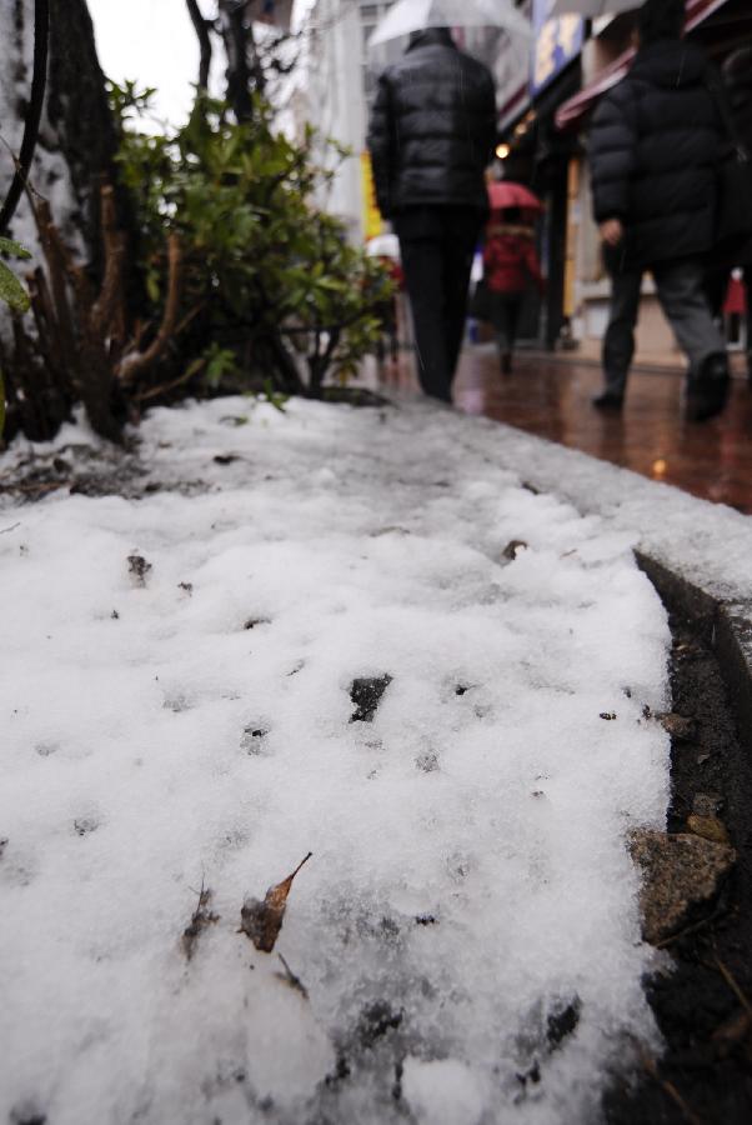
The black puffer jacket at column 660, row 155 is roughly 52 cm across.
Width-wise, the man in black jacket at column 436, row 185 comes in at 50 cm.
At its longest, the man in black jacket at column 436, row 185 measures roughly 170 cm.
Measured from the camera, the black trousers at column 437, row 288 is 411 cm away.
